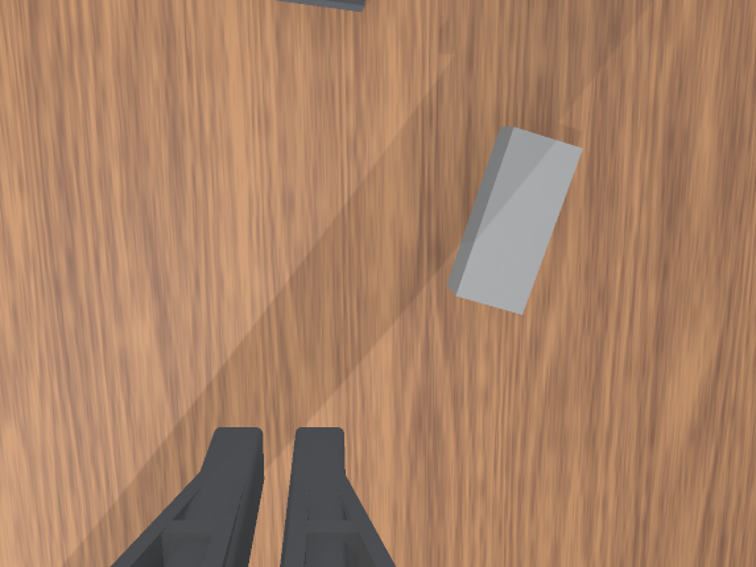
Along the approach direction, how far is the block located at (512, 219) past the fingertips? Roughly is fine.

23 cm

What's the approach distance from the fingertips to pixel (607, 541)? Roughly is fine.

25 cm

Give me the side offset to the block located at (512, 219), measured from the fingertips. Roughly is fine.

11 cm right

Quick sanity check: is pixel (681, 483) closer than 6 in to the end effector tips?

no

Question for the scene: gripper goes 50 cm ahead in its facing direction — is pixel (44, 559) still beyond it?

no

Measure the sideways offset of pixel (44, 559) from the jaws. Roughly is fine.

18 cm left

